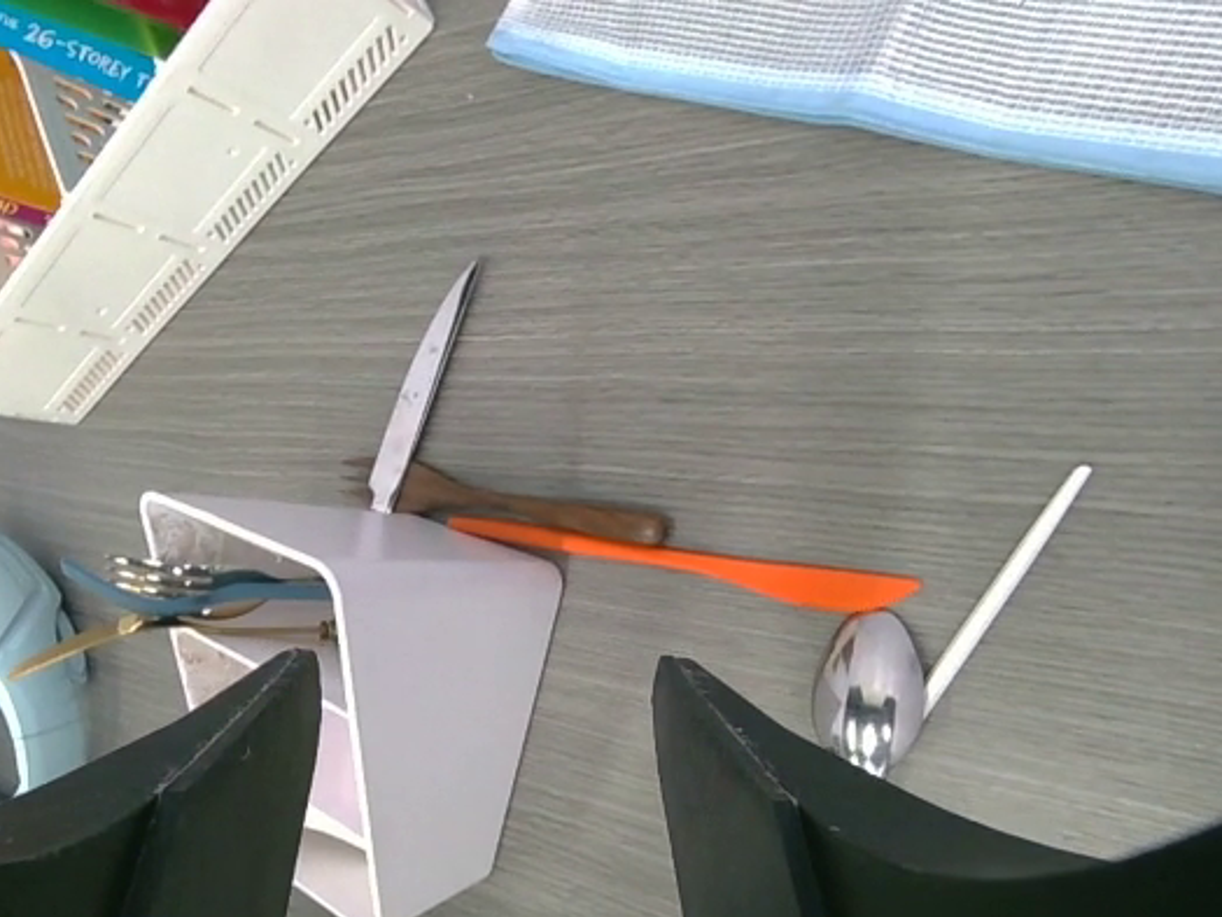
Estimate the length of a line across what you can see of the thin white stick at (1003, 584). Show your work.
Physical size ~ 8.4 cm
Endpoints: (926, 697), (1087, 465)
Size in the image = sqrt((1087 - 926)**2 + (697 - 465)**2) = 282 px
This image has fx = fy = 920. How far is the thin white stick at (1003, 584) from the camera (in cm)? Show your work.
Depth = focal length * physical size / size in the image = 920 * 8.4 / 282 = 27.4 cm
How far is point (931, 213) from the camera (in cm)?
29.0
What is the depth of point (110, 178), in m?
0.404
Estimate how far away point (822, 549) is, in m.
0.310
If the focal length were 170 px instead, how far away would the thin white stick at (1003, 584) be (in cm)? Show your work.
Depth = focal length * physical size / size in the image = 170 * 8.4 / 282 = 5.1 cm
